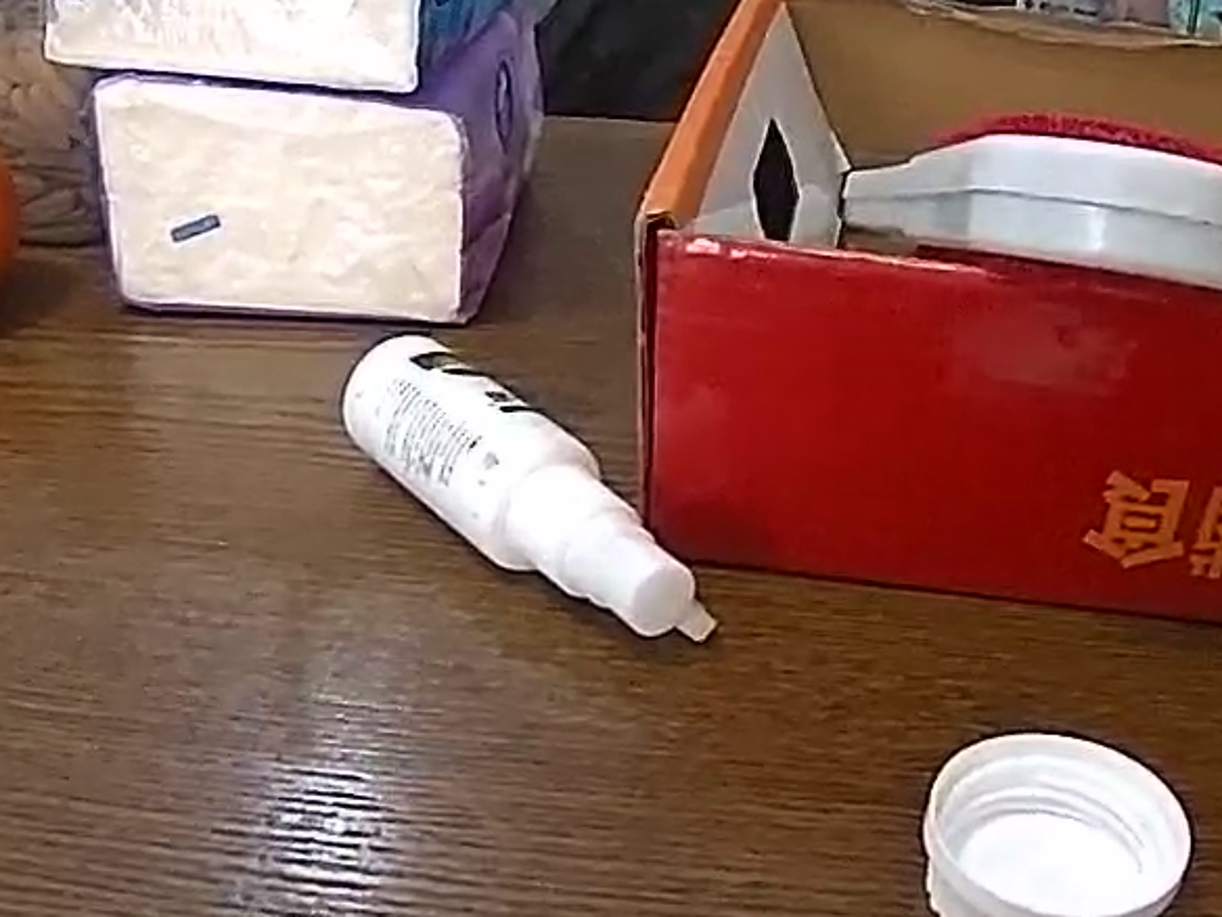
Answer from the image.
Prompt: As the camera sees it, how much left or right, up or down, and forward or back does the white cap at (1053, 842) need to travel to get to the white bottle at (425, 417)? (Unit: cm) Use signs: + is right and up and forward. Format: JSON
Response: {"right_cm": -10.7, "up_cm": 7.4, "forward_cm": 8.3}

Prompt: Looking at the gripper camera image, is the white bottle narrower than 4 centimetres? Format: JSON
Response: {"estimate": true}

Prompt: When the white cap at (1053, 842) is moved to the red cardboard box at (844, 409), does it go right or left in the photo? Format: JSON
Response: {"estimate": "left"}

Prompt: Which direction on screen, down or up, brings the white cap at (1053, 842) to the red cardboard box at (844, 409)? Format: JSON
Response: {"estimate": "up"}

